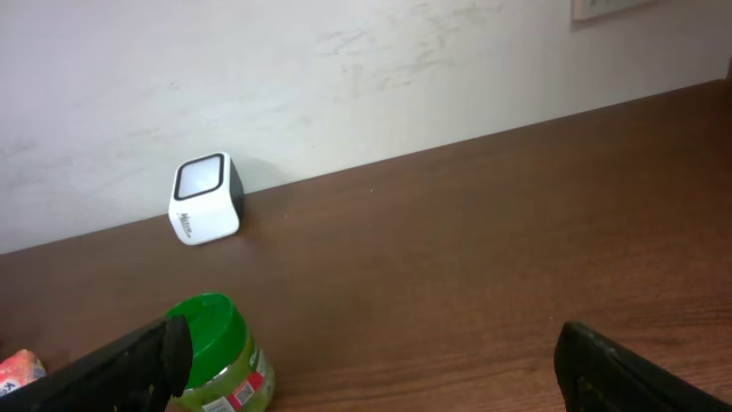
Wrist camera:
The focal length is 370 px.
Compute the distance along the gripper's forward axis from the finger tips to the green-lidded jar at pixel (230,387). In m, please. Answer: 0.087
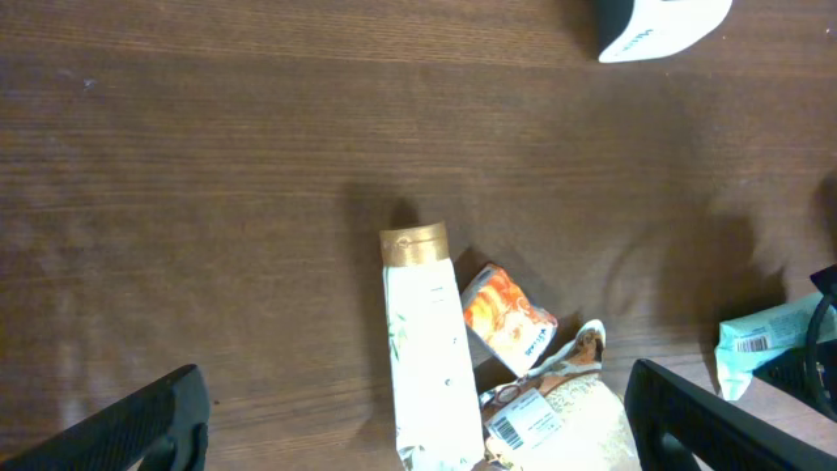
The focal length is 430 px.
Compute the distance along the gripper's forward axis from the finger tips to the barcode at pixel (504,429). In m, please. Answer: 0.152
